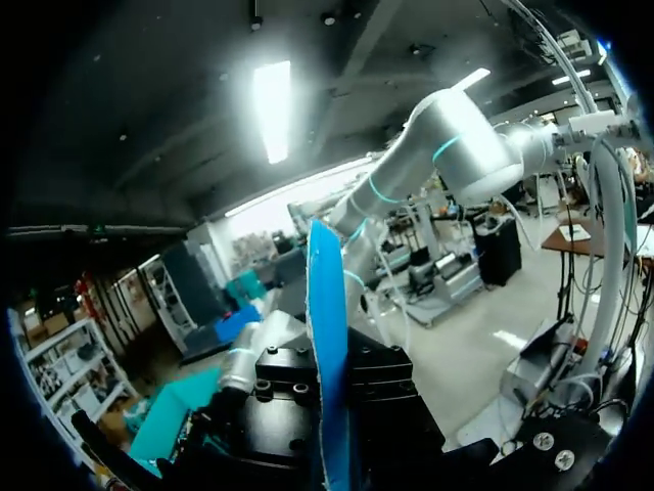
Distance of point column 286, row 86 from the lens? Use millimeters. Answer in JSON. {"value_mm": 1456}
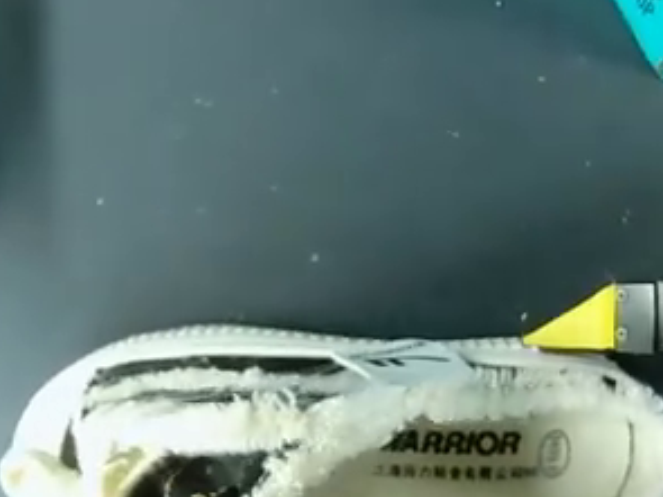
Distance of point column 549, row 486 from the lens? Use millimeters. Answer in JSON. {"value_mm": 135}
